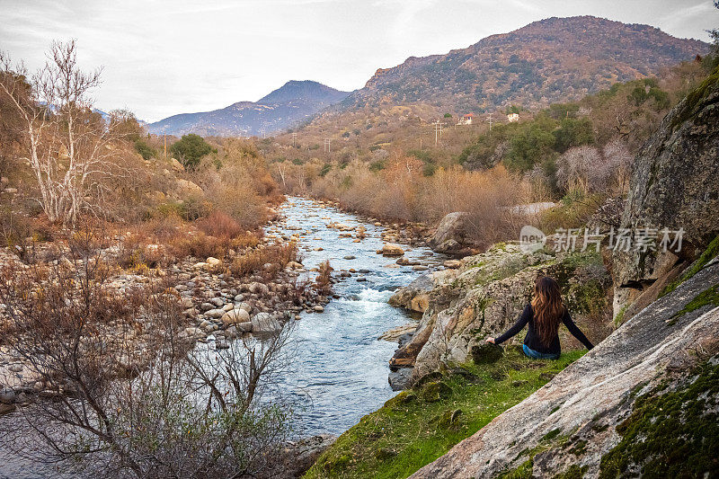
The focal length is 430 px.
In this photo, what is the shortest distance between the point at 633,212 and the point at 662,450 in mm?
5124

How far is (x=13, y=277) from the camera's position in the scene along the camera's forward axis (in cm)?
880

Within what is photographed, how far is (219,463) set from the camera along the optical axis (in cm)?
489

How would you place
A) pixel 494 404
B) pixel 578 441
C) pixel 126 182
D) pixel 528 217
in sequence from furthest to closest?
pixel 126 182
pixel 528 217
pixel 494 404
pixel 578 441

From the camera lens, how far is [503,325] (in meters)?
7.28

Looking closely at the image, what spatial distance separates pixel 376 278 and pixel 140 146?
2399cm

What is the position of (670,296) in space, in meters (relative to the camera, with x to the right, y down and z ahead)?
(2.37, 0.43, 3.24)

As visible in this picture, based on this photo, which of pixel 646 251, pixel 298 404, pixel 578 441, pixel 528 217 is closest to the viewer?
pixel 578 441

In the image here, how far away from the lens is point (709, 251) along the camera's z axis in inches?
158

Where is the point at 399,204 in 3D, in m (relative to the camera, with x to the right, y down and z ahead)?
(3.08, -2.70, 32.72)

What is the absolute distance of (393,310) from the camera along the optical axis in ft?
45.5

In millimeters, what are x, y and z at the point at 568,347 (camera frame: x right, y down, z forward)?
(2962, 1529, 6031)

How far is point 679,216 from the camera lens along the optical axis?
4863 millimetres

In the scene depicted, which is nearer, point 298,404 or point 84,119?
point 298,404

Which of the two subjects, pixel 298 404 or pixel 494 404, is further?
pixel 298 404

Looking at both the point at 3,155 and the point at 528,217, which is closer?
the point at 528,217

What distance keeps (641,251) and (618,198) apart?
4.35 metres

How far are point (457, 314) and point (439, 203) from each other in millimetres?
19873

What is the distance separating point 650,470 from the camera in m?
1.32

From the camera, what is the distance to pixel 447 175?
28.2 meters

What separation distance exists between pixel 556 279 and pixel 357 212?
32.1 metres

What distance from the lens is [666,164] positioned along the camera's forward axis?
16.5 feet

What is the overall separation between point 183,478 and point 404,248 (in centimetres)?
1920
